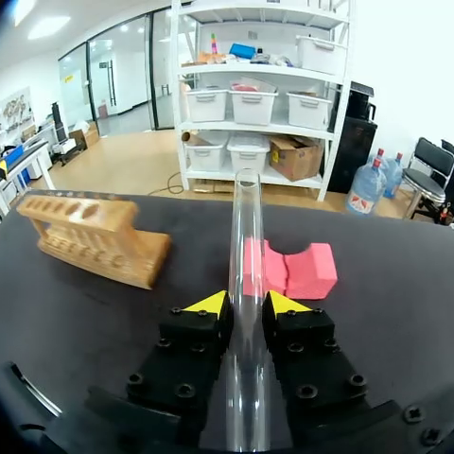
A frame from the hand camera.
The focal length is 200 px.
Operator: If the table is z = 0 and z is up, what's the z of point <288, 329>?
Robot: 10.1 cm
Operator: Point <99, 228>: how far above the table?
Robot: 8.6 cm
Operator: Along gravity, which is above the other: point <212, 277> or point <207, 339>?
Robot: point <207, 339>
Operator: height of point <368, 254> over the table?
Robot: 0.0 cm
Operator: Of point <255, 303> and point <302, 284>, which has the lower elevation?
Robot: point <302, 284>
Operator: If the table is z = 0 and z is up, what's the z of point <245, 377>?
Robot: 6.9 cm
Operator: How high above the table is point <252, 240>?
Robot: 8.4 cm
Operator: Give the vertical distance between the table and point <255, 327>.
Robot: 7.2 cm
